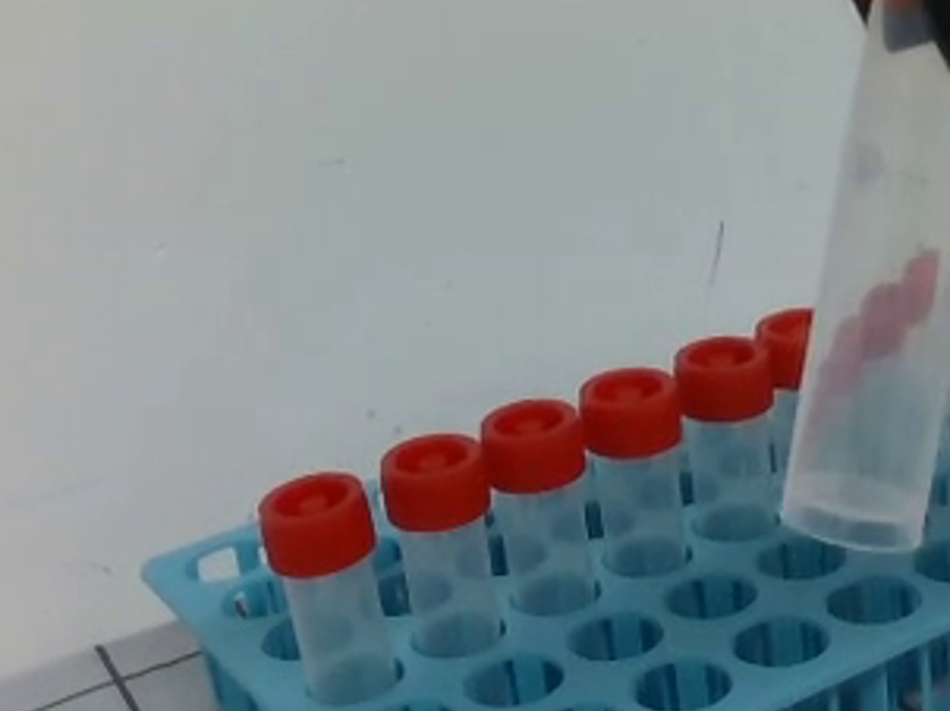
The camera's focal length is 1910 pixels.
- Give the true size of the test tube at (319, 539) along its longest axis.
- About 6.2 centimeters.
- What's the depth to the test tube at (319, 539)?
- About 50.3 centimeters.
- For my lab report, what is the width of the test tube at (319, 539)?
- About 2.4 centimeters.
